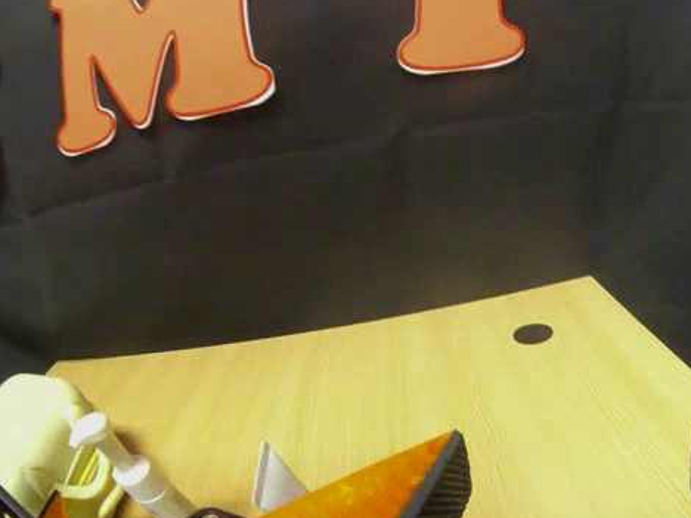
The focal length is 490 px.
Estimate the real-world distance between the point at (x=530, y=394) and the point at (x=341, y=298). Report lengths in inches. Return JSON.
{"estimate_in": 14.2}

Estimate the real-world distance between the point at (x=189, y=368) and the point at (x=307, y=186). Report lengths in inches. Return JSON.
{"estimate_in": 16.1}

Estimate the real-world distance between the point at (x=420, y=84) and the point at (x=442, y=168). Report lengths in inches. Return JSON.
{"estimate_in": 5.4}

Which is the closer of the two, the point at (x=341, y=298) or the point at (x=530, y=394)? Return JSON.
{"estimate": "point at (x=530, y=394)"}

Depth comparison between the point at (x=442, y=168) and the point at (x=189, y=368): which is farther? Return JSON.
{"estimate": "point at (x=189, y=368)"}

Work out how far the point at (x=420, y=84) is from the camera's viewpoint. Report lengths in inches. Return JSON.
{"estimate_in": 22.9}

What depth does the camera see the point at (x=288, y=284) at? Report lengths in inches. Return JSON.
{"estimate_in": 29.3}

